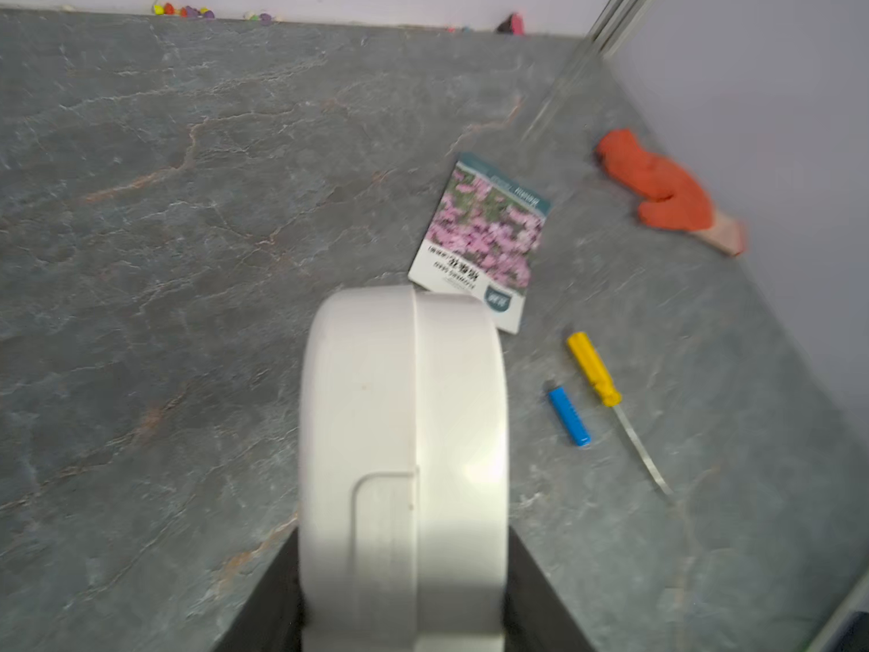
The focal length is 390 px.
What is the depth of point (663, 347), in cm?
41.1
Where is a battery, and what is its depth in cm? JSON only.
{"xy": [568, 417], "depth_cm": 33.1}
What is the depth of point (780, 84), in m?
0.48
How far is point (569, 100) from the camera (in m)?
0.54
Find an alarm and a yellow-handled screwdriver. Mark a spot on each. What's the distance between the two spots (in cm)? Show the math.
Alarm: at (404, 439), depth ≈ 6.3 cm
Yellow-handled screwdriver: at (595, 367), depth ≈ 35.3 cm
Offset across the image ≈ 18.2 cm
Depth offset = 35.3 − 6.3 = 29.0 cm
Distance = √(offset across the image² + depth offset²) = √(18.2² + 29.0²) = 34.2 cm
